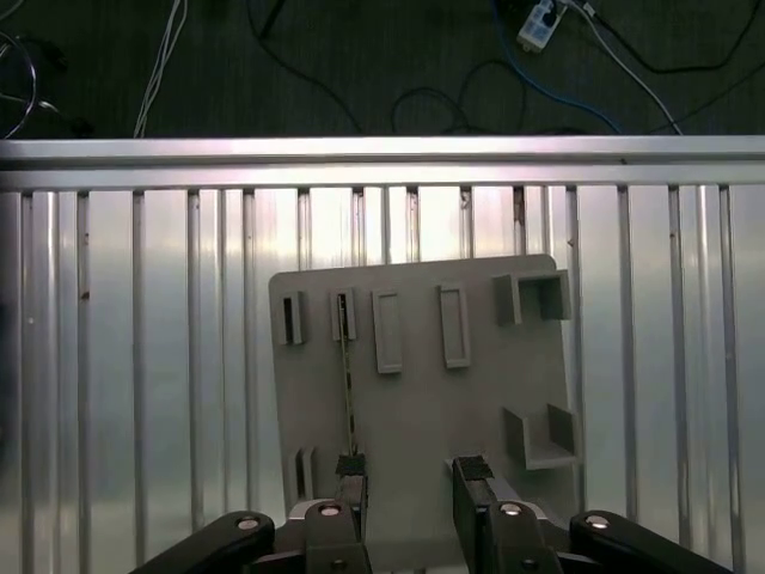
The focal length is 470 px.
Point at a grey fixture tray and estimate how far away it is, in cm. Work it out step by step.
Position in the image: (456, 343)
Edge pixels: (280, 425), (566, 405)
Apparent size = sqrt((566 - 280)^2 + (425 - 405)^2) = 287 px
Actual size ≈ 20.4 cm
Depth = focal length * actual size / apparent size = 470 * 20.4 / 287 = 33.4 cm
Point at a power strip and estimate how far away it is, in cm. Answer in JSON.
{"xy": [534, 35], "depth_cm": 117.7}
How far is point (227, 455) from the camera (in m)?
0.34
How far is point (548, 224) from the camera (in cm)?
35.1
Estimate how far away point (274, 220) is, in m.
0.34
